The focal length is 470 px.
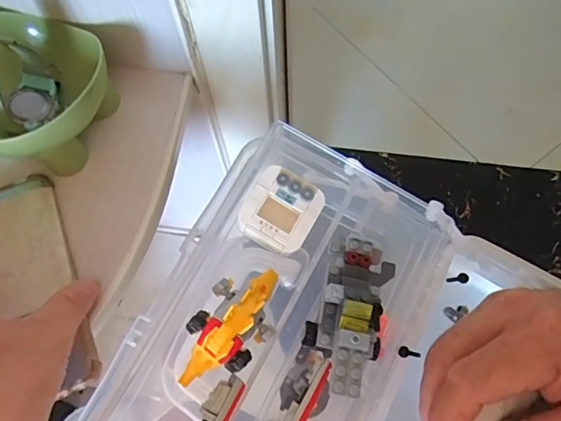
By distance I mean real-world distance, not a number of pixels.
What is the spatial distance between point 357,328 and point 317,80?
0.886 meters

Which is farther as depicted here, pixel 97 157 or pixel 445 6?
pixel 445 6

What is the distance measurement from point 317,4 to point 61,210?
917mm

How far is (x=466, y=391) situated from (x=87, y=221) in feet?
0.953

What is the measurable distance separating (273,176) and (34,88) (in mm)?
234

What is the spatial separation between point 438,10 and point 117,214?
116.7cm

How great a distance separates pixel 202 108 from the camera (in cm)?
45.8

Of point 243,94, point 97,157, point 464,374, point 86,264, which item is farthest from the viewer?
point 243,94

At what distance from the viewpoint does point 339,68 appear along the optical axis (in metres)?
1.031

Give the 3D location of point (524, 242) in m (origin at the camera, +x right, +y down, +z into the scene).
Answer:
(0.478, 0.062, 0.912)

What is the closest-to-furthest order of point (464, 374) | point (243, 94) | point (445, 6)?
point (464, 374) < point (243, 94) < point (445, 6)

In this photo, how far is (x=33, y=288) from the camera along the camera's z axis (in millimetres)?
329

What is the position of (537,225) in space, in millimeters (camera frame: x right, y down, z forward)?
(508, 29, 921)

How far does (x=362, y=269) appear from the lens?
27.1 centimetres

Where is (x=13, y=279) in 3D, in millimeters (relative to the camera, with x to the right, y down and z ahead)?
(-190, 49, 332)

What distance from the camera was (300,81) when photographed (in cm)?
106.3

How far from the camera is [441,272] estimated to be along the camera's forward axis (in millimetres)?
332

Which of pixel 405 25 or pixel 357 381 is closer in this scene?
pixel 357 381

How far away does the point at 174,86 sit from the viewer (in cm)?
41.2

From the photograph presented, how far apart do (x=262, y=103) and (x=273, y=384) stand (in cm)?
26.8

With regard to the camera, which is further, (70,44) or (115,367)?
(70,44)

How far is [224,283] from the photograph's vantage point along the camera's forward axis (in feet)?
0.847

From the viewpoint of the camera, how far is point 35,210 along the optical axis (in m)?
0.354
